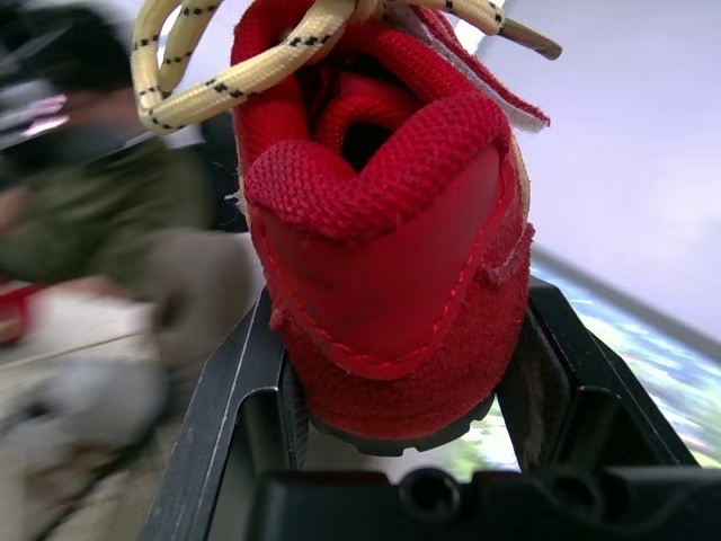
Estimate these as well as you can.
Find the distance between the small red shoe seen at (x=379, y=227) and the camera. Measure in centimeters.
5.4 cm, roughly.
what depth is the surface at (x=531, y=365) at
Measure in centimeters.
Roughly 7.3 cm.
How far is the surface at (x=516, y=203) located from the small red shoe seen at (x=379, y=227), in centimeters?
It comes to 2.2 cm.
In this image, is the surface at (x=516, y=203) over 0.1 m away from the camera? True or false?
False.
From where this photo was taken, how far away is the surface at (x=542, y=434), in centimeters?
Its depth is about 7.0 cm.
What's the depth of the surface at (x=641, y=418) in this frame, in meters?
I'd say 0.060 m.
